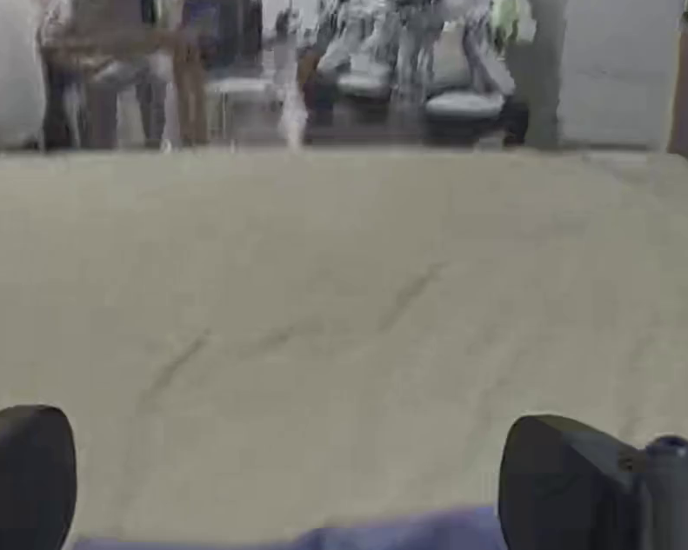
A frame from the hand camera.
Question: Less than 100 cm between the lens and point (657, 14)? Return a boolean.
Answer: False

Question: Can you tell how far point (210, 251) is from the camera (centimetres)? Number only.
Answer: 62.5

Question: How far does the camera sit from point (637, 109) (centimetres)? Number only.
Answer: 300.3

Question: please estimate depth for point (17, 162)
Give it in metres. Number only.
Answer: 0.960

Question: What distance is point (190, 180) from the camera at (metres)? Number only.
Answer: 0.880

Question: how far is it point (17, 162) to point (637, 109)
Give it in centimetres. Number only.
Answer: 361.5

